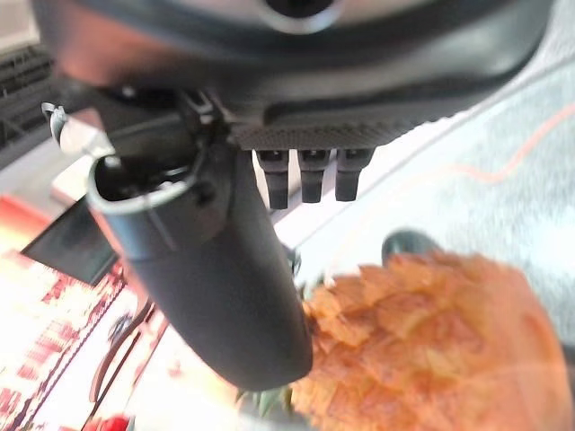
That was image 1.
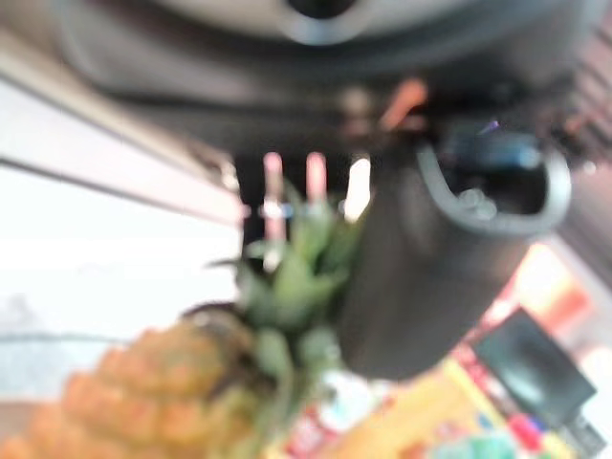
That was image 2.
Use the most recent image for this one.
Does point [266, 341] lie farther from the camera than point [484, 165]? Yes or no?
yes
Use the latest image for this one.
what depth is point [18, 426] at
Roughly 11.2 cm.
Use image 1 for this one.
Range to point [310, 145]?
It's 7.2 cm away.
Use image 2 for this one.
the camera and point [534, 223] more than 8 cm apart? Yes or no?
no
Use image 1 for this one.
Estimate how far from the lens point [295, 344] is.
The depth is 9.6 cm.
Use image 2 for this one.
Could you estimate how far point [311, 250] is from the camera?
Point [311, 250] sits about 10.0 cm away.
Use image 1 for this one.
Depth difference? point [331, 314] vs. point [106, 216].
Depth difference is 6.8 cm.
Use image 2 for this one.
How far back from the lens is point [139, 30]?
7.1 cm, roughly.
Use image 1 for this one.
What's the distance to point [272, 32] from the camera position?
About 4.0 cm from the camera.
